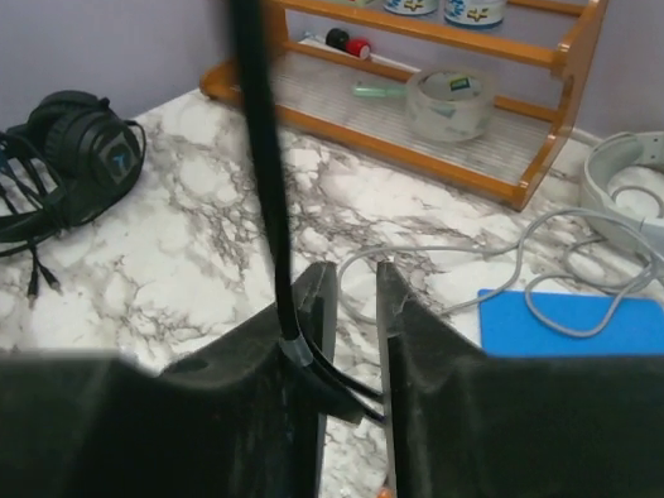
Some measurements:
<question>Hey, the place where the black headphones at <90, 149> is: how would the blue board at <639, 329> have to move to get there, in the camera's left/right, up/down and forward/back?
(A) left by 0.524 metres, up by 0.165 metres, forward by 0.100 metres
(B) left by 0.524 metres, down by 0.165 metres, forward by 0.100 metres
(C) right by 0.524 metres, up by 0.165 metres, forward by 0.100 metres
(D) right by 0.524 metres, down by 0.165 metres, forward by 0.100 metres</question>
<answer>A</answer>
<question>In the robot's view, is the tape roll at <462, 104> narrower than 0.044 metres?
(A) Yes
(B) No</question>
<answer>B</answer>
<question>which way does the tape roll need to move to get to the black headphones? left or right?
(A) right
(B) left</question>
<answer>B</answer>
